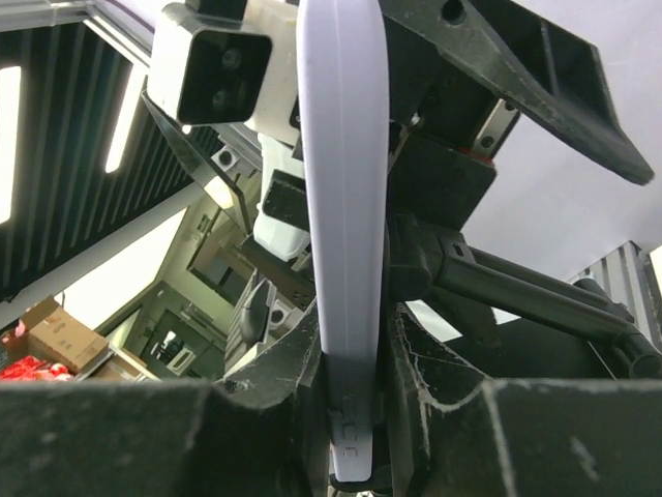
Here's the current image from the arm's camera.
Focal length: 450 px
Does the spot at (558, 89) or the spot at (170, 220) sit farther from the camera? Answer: The farther one is the spot at (170, 220).
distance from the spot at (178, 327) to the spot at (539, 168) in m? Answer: 4.74m or so.
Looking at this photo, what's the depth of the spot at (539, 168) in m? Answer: Looks like 0.62m.
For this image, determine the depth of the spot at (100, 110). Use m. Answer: It's roughly 3.03m from the lens.
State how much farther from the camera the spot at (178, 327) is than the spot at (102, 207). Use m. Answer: Close to 0.98m.
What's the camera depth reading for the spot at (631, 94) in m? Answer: About 0.52m from the camera.
